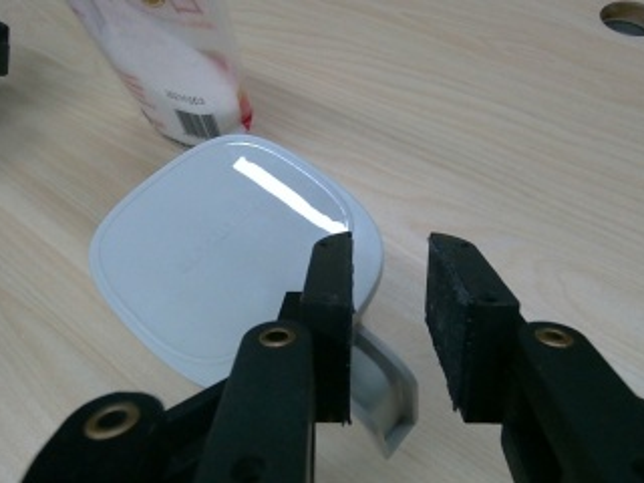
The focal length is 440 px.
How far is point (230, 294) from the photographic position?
0.472 ft

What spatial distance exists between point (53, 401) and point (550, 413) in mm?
257

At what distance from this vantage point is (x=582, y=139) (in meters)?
0.28

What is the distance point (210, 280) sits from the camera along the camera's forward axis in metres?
0.15

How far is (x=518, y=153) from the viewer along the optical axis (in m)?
0.28

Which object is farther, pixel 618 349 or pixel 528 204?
pixel 528 204

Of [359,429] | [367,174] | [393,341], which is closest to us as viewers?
[359,429]

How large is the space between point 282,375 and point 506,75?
333mm

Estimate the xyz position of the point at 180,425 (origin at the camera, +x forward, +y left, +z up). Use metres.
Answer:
(0.066, 0.021, -0.027)

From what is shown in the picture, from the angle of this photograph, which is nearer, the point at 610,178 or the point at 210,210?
the point at 210,210

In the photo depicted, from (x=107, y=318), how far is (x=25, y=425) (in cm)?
6.3

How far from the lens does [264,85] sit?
34.8cm

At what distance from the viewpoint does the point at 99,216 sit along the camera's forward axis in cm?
29.9

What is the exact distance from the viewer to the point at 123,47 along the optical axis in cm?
23.9

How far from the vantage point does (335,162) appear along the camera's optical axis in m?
0.30

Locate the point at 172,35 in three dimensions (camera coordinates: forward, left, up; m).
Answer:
(0.226, 0.075, 0.104)

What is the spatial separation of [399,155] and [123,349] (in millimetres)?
205

